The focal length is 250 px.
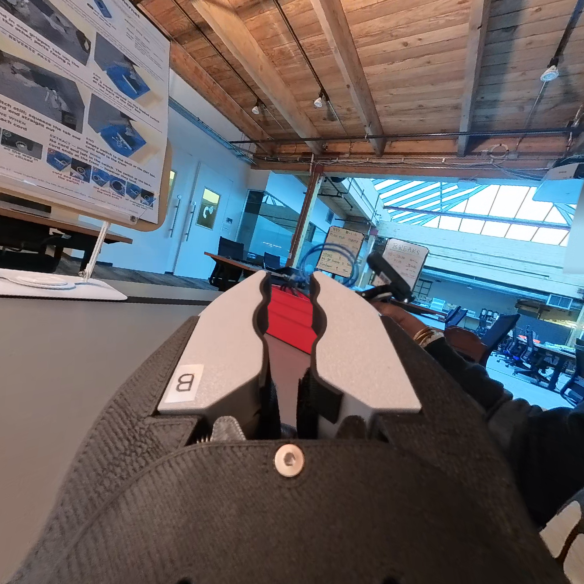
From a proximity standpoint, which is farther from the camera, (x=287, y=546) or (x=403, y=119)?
(x=403, y=119)

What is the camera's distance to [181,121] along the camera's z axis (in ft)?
14.467

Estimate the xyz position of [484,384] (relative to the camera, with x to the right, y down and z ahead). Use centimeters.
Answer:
(30.5, 14.6, 38.8)

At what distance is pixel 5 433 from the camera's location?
0.159 metres

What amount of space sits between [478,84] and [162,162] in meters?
3.891

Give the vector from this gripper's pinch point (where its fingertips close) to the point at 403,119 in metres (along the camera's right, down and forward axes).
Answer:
(1.678, -2.583, 3.544)

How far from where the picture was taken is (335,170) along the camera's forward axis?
483.4 centimetres

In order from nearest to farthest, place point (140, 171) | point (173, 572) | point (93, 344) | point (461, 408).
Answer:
point (173, 572) → point (461, 408) → point (93, 344) → point (140, 171)

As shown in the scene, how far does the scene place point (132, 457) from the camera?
54 mm

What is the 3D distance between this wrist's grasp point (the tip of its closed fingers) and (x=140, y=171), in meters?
0.535

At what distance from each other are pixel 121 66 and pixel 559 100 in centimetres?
430.9

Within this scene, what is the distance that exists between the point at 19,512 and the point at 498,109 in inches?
181.69

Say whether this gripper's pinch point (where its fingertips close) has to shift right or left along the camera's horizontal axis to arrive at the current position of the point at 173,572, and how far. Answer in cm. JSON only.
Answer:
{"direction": "left", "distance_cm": 1.7}

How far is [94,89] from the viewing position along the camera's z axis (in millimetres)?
434

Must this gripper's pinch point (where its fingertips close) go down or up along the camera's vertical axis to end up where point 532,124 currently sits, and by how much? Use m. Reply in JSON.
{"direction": "up", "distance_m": 2.116}

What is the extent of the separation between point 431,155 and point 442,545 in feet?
16.551

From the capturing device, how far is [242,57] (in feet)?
9.954

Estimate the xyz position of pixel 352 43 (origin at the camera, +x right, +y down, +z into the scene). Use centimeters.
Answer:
(66.5, -275.0, 271.3)

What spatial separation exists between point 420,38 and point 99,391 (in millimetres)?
3811

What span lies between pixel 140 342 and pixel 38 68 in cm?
44.9

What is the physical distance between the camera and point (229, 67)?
3651 millimetres

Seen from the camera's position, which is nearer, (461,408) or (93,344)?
(461,408)

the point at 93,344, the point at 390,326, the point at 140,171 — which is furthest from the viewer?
the point at 140,171

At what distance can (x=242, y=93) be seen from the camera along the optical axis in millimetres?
4163

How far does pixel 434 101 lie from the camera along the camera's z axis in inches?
125.66

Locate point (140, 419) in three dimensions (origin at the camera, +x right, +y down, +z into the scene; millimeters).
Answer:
(-37, 32, 60)

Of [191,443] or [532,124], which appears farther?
[532,124]
